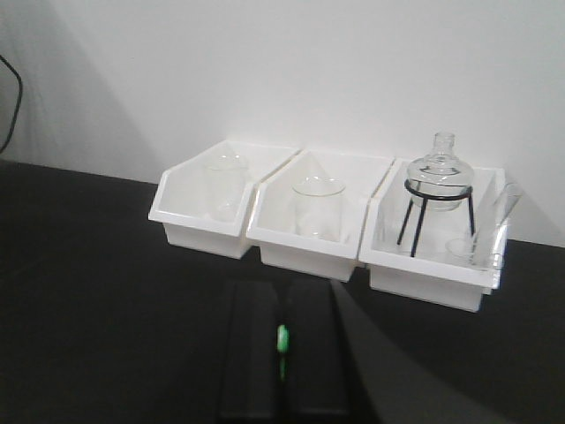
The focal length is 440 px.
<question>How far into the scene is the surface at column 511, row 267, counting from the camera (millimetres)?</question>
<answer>That's 603 millimetres.</answer>
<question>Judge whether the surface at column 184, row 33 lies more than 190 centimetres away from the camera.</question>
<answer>Nope.</answer>
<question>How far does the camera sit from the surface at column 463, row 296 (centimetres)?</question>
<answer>Estimated at 50.7 centimetres.</answer>
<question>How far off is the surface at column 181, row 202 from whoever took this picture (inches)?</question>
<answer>Estimated at 26.7 inches.</answer>
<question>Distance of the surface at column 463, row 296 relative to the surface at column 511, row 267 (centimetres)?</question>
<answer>Straight line: 14.3 centimetres.</answer>
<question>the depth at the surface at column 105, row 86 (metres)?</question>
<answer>0.878 metres from the camera.</answer>
